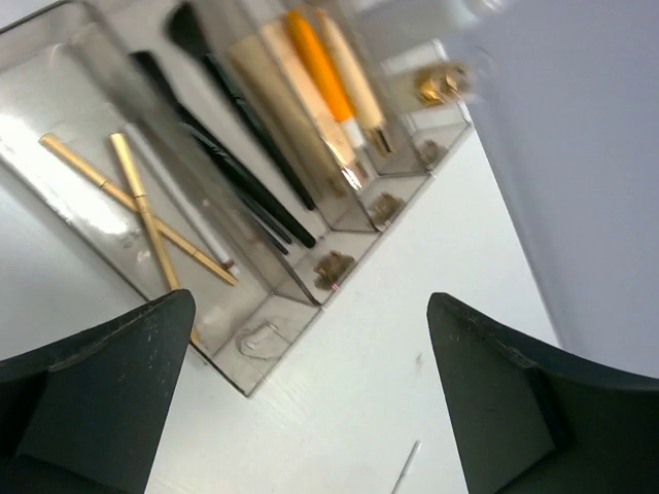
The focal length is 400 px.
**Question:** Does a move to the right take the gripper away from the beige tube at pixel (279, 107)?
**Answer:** yes

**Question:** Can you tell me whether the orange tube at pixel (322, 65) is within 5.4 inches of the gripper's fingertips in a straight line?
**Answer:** no

